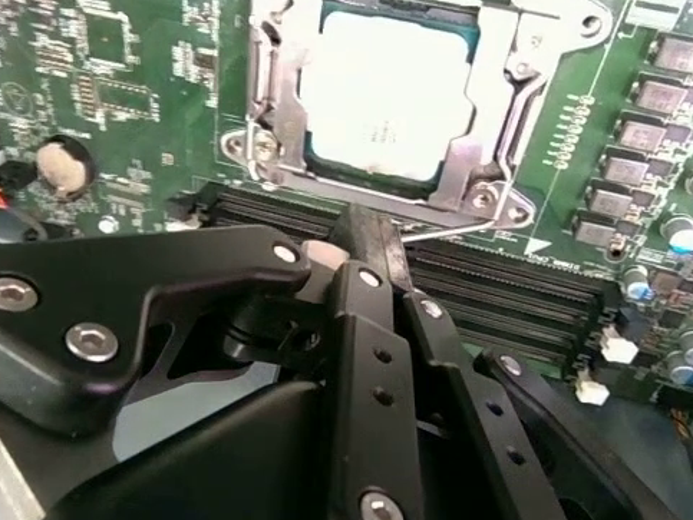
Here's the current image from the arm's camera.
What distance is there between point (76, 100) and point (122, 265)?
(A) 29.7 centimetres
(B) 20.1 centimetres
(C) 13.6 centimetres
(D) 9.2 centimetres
(C) 13.6 centimetres
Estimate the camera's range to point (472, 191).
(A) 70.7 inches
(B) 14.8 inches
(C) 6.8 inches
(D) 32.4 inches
(C) 6.8 inches
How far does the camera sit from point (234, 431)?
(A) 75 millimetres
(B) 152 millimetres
(A) 75 millimetres
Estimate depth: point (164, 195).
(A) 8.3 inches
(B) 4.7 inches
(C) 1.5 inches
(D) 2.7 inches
(A) 8.3 inches
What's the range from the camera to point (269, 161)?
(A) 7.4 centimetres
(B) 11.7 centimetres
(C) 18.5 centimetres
(C) 18.5 centimetres
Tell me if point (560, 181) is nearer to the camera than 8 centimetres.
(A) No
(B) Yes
(A) No
